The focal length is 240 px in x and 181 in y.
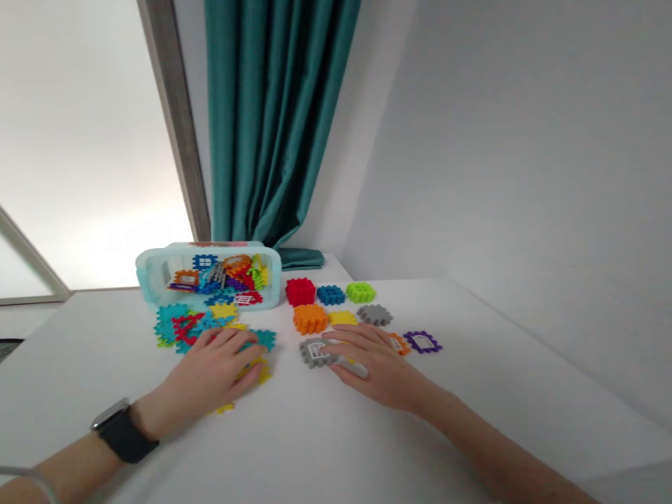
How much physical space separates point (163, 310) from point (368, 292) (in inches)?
16.25

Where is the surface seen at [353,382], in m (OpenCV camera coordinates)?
(0.021, 0.222, 0.311)

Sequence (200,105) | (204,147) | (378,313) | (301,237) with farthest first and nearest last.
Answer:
(301,237), (204,147), (200,105), (378,313)

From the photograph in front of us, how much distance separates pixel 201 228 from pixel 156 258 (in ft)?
2.27

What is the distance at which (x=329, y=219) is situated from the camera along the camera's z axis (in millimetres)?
1196

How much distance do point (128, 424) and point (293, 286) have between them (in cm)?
34.2

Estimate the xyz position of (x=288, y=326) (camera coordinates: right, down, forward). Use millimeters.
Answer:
(-89, 190, 445)

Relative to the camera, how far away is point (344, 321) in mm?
473

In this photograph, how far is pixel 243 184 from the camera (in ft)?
2.59

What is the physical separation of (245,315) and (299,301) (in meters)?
0.11

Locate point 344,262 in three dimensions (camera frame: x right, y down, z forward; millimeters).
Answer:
(39, 71, 1246)

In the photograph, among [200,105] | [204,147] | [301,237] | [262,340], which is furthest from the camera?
[301,237]

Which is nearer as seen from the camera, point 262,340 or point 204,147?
point 262,340

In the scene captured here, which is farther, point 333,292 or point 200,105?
point 200,105

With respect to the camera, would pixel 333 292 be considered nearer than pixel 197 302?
No

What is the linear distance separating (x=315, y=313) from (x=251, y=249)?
19.5 cm

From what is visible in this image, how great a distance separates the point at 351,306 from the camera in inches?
20.88

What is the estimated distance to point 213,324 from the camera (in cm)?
40.0

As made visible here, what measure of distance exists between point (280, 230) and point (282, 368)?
2.786 feet

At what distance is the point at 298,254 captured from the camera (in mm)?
1187

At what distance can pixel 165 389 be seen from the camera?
23.4 centimetres

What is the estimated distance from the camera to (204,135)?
77.2 cm

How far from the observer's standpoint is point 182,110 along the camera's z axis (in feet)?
2.30
